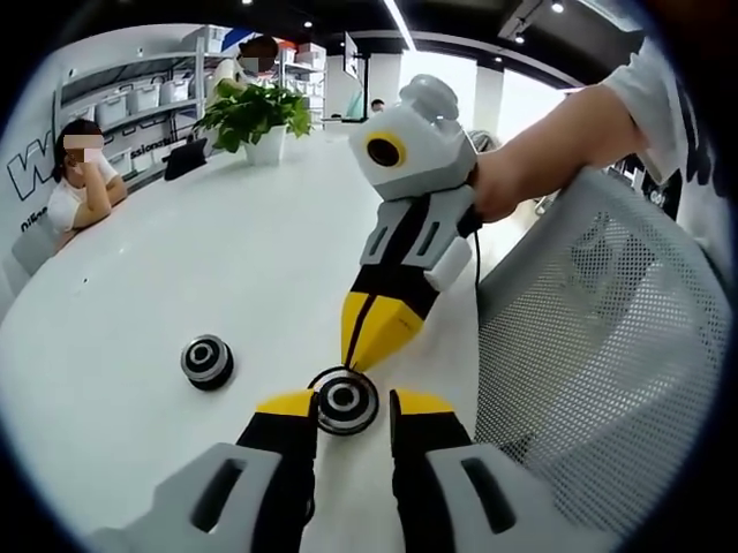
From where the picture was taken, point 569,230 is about 16.7 cm away.
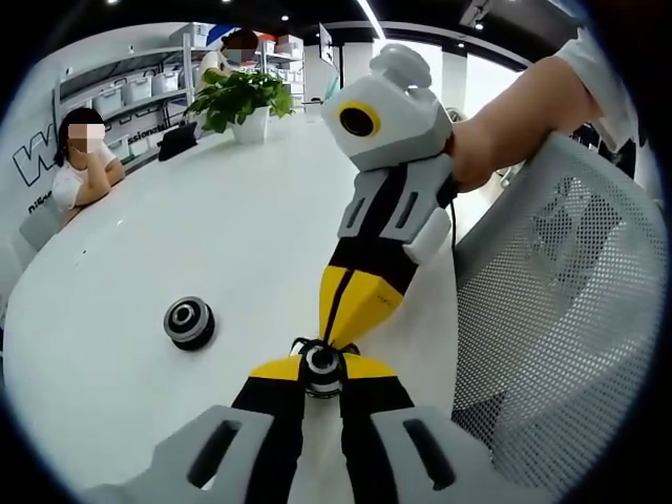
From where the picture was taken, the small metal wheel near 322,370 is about 11.6 cm away.
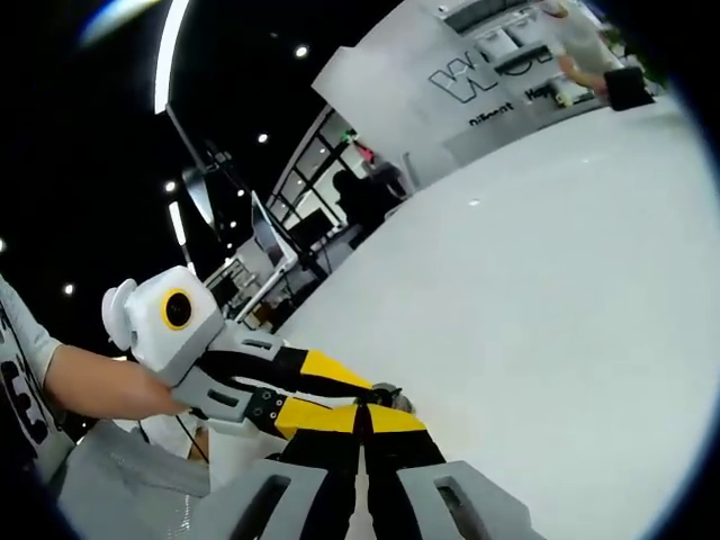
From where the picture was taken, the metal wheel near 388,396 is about 12.7 cm away.
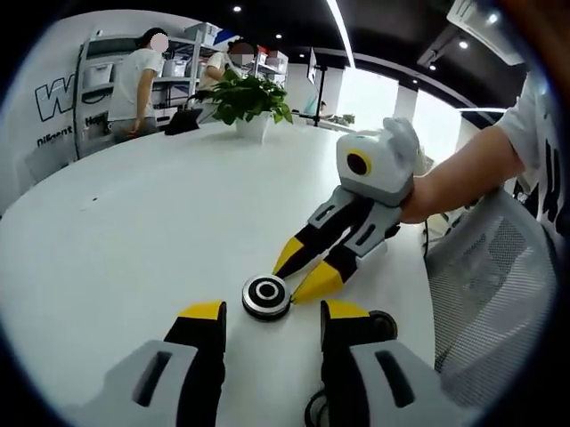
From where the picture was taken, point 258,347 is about 12.3 cm away.
